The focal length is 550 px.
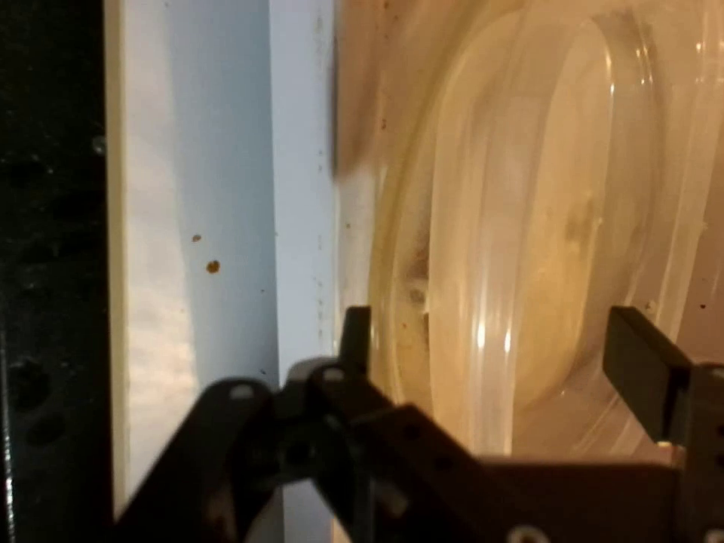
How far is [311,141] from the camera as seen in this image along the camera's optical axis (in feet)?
0.587

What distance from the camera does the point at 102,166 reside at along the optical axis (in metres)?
0.254

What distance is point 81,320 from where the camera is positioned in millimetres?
266

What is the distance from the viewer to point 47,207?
0.246 m

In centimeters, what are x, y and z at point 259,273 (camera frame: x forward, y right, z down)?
(24.0, -4.4, 0.1)

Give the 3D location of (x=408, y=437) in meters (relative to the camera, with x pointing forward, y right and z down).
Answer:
(0.092, 0.008, 0.028)

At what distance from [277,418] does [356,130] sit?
96 mm

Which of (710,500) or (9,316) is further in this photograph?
(9,316)

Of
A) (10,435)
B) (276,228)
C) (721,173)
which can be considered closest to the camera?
(276,228)

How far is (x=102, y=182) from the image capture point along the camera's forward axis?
25.6 cm

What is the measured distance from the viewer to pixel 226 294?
0.762 feet

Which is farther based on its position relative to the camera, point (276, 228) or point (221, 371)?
point (221, 371)

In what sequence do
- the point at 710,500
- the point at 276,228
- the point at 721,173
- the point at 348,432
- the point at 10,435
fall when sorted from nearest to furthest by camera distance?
the point at 710,500, the point at 348,432, the point at 276,228, the point at 10,435, the point at 721,173

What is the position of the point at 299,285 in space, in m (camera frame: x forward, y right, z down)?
(0.201, -0.023, 0.005)

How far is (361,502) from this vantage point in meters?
0.103

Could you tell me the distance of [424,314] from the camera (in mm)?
209

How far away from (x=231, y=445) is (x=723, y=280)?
41.6 cm

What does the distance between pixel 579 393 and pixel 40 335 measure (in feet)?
0.972

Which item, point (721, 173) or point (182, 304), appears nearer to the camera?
point (182, 304)

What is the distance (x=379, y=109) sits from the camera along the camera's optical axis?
0.579 ft

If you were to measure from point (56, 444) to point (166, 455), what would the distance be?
219mm

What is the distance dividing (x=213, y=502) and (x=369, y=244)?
0.114 meters

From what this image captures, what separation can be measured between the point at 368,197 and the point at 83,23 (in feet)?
0.493
